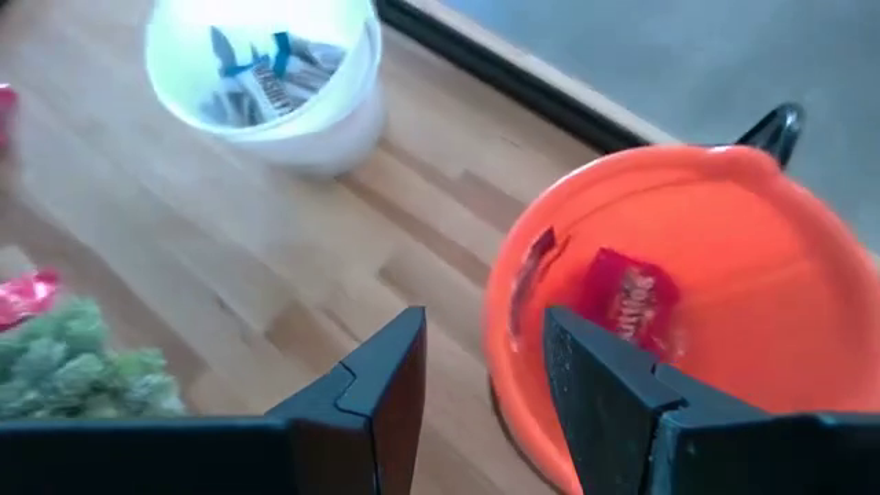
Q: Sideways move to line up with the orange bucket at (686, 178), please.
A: Just about 104mm right.
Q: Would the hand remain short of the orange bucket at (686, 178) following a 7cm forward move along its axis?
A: Yes.
